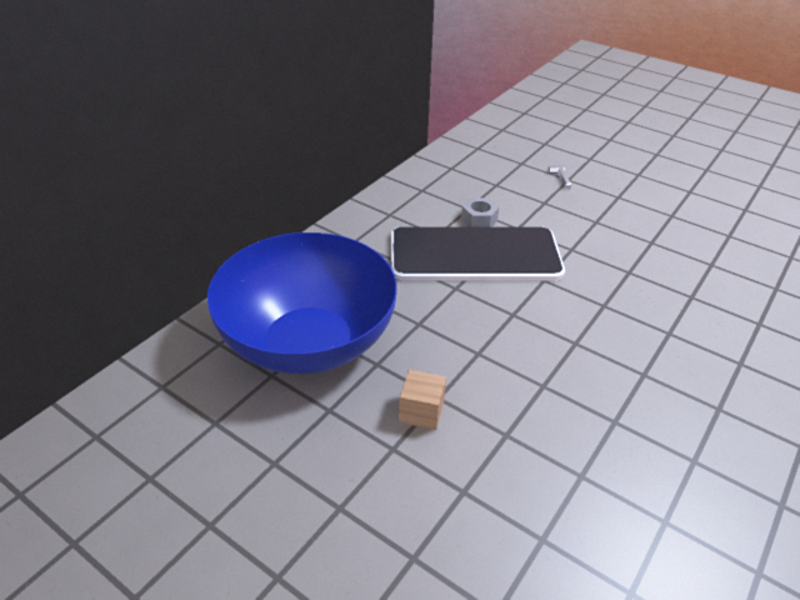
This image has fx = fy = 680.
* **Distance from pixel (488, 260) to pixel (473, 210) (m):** 0.07
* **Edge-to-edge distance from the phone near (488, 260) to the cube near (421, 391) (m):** 0.13
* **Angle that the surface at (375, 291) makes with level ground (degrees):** 54
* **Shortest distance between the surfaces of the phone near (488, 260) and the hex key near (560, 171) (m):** 0.09
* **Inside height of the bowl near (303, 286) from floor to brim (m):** 0.05
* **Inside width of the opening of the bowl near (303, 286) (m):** 0.14
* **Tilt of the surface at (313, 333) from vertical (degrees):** 90
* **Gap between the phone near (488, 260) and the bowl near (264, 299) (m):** 0.05
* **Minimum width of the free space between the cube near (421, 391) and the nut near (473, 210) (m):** 0.23
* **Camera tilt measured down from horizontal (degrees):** 41
